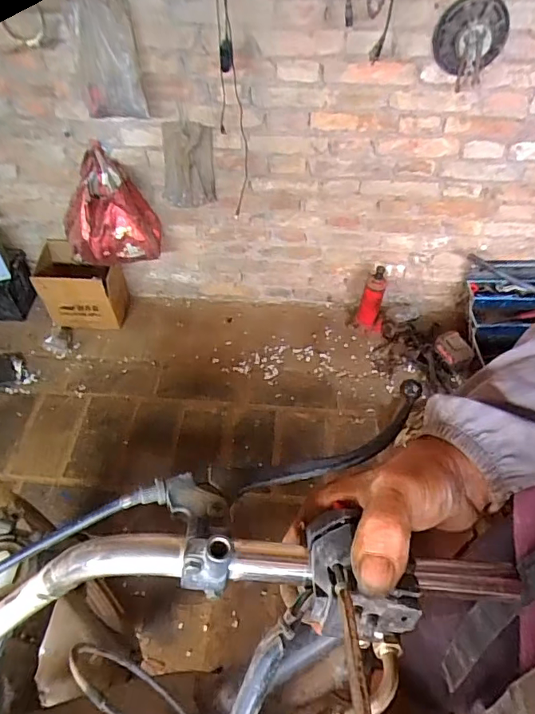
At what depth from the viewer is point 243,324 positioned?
195.1cm

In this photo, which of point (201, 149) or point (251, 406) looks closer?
point (201, 149)

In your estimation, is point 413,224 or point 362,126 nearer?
point 362,126

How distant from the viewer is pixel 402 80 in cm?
144.1

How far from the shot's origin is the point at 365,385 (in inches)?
67.62

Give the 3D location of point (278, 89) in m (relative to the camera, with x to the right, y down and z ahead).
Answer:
(0.030, -0.747, 1.404)

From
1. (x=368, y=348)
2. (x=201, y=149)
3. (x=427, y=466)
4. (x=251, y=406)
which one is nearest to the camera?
(x=427, y=466)

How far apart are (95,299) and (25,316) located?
330 mm

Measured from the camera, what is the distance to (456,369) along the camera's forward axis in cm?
176.1

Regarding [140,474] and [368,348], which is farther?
[368,348]

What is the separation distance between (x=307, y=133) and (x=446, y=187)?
0.51 m

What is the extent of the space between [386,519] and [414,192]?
1619mm

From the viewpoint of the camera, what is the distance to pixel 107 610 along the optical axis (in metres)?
1.04

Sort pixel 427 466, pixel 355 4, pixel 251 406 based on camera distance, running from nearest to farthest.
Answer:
pixel 427 466
pixel 355 4
pixel 251 406

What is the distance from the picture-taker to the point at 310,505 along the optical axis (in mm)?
306

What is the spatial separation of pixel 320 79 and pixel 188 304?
38.19 inches

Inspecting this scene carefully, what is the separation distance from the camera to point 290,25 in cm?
129.3

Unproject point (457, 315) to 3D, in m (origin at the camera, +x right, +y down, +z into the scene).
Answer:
(0.765, -0.167, 1.999)

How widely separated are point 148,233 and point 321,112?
64.8cm

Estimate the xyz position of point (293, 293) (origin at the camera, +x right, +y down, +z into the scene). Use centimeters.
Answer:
(10.3, -25.3, 198.7)

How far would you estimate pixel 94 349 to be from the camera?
1899mm

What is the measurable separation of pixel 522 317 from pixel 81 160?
1571mm

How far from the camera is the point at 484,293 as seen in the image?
5.933 feet
